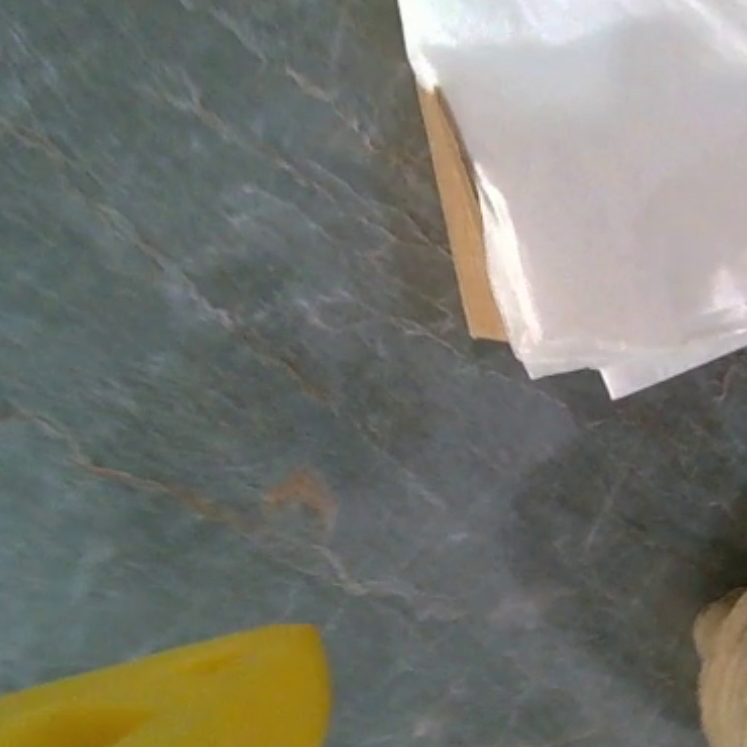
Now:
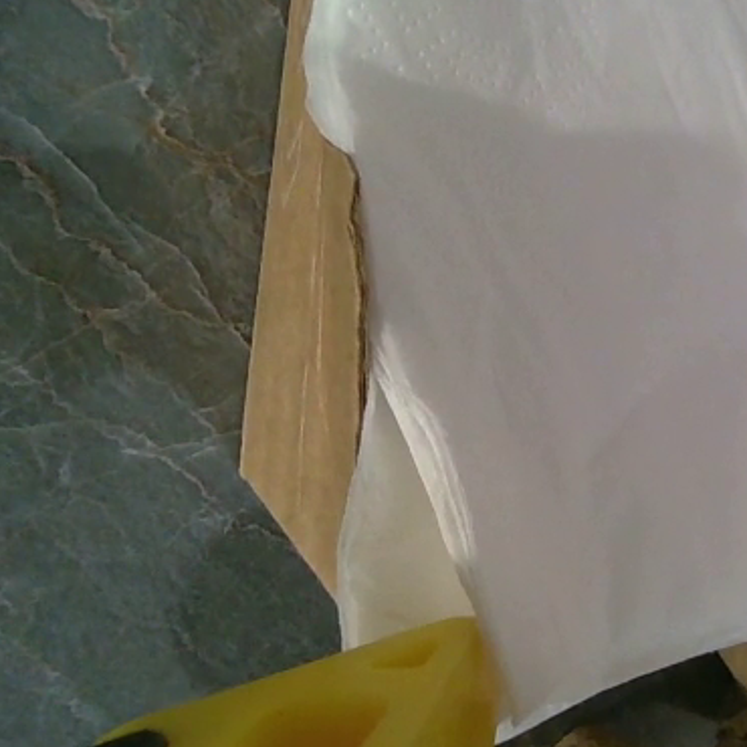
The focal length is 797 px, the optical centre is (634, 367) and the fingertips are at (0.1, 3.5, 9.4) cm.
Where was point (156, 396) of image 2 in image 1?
[413, 297]
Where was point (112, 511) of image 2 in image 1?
[410, 369]
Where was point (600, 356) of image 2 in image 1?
[622, 162]
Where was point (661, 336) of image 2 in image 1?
[665, 144]
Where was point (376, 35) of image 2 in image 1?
[434, 30]
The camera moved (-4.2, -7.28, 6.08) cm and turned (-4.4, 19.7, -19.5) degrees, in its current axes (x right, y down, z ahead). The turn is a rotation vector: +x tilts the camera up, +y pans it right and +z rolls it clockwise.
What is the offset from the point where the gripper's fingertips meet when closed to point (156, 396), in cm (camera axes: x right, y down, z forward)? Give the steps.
Match in image 1: (413, 297)
Lens distortion: small
With the camera's turn undone = (413, 297) rotated by (4.4, -19.7, 19.5) degrees = (130, 83)
Disparity in y = 83 - 396 = -313 px
Pixels from centre = 83 - 367 = -284 px
Depth = (focal length * move down - pixels from centre * move ahead) / disparity = (797 * (-7.28) - (-284) * 6.08) / (-313) = (-5802.16 - (-1726.72)) / (-313) = -4075.44 / (-313) = 13.0 cm
Right of the camera = (x - centre x) * depth / focal length = (156 - 634) * 13.0 / 797 = -7.8 cm
Down from the camera = (y - centre y) * depth / focal length = (396 - 367) * 13.0 / 797 = 0.5 cm
From the fingertips = (right, down, depth) - fingertips = (-7.8, 0.5, 13.0) - (0.1, 3.5, 9.4) = (-7.9, -3.0, 3.6) cm
Would the fingertips close on that exact spot? no
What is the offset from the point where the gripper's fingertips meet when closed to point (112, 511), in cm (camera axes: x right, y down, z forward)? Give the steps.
Match in image 1: (410, 369)
Lens distortion: small
With the camera's turn undone = (410, 369) rotated by (4.4, -19.7, 19.5) degrees = (98, 162)
Disparity in y = 162 - 511 = -349 px
Pixels from centre = 162 - 367 = -205 px
Depth = (focal length * move down - pixels from centre * move ahead) / disparity = (797 * (-7.28) - (-205) * 6.08) / (-349) = (-5802.16 - (-1246.4)) / (-349) = -4555.76 / (-349) = 13.1 cm
Right of the camera = (x - centre x) * depth / focal length = (112 - 634) * 13.1 / 797 = -8.6 cm
Down from the camera = (y - centre y) * depth / focal length = (511 - 367) * 13.1 / 797 = 2.4 cm
From the fingertips = (right, down, depth) - fingertips = (-8.6, 2.4, 13.1) - (0.1, 3.5, 9.4) = (-8.7, -1.1, 3.7) cm
Would the fingertips close on that exact spot? no
